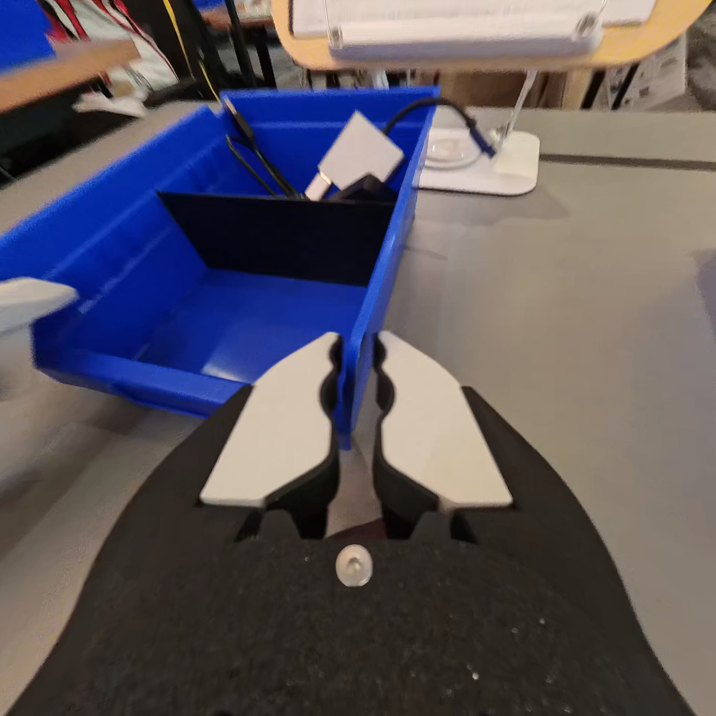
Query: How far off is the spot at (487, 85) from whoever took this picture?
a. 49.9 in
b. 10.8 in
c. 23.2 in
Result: a
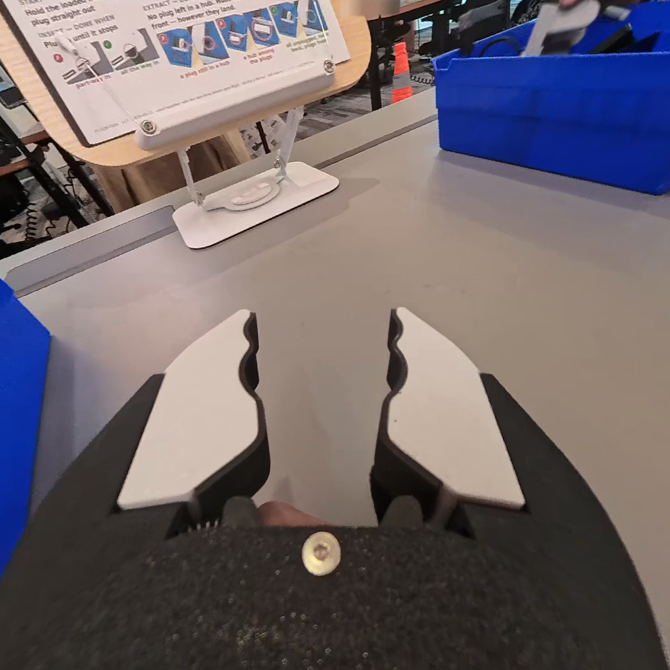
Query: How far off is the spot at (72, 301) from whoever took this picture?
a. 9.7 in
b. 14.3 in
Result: b
